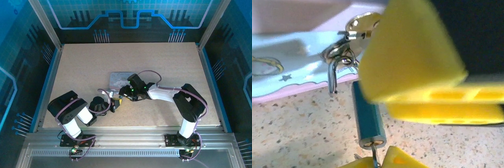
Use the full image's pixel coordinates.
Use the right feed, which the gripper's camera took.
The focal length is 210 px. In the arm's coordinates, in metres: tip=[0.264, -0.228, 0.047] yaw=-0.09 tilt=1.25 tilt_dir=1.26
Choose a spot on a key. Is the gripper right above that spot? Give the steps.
Key: at (375, 160)
Spot straight below the gripper: (378, 164)
Error right in the picture ≈ -0.008 m
Error up in the picture ≈ -0.003 m
Picture right, in the arm's axes = (cos(yaw), sin(yaw)) = (cos(-0.09), sin(-0.09)) = (0.996, -0.090)
Picture up, in the arm's axes = (-sin(yaw), cos(yaw)) = (0.090, 0.996)
Move = error right · picture right + error up · picture up = -0.008 · (0.996, -0.090) + (-0.003) · (0.090, 0.996) = (-0.008, -0.002) m
Target = tip + move = (0.264, -0.228) + (-0.008, -0.002) = (0.256, -0.230) m
Distance to move = √((-0.008)² + (-0.002)²) = 0.008 m
Lined up (within 0.02 m)? 0.008 < 0.02, so yes
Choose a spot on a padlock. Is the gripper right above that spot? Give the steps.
Padlock: at (369, 121)
Spot straight below the gripper: (378, 164)
Error right in the picture ≈ -0.012 m
Error up in the picture ≈ 0.012 m
Picture right, in the arm's axes = (cos(yaw), sin(yaw)) = (cos(-0.09), sin(-0.09)) = (0.996, -0.090)
Picture up, in the arm's axes = (-sin(yaw), cos(yaw)) = (0.090, 0.996)
Move = error right · picture right + error up · picture up = -0.012 · (0.996, -0.090) + 0.012 · (0.090, 0.996) = (-0.011, 0.013) m
Target = tip + move = (0.264, -0.228) + (-0.011, 0.013) = (0.253, -0.215) m
Distance to move = √((-0.011)² + 0.013²) = 0.017 m
Lined up (within 0.02 m)? 0.017 < 0.02, so yes
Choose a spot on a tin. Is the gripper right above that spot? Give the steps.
Tin: at (268, 62)
Spot straight below the gripper: (378, 164)
Error right in the picture ≈ -0.057 m
Error up in the picture ≈ 0.031 m
Picture right, in the arm's axes = (cos(yaw), sin(yaw)) = (cos(-0.09), sin(-0.09)) = (0.996, -0.090)
Picture up, in the arm's axes = (-sin(yaw), cos(yaw)) = (0.090, 0.996)
Move = error right · picture right + error up · picture up = -0.057 · (0.996, -0.090) + 0.031 · (0.090, 0.996) = (-0.054, 0.036) m
Target = tip + move = (0.264, -0.228) + (-0.054, 0.036) = (0.210, -0.192) m
Distance to move = √((-0.054)² + 0.036²) = 0.065 m
Lined up (within 0.02 m)? 0.065 ≥ 0.02, so no
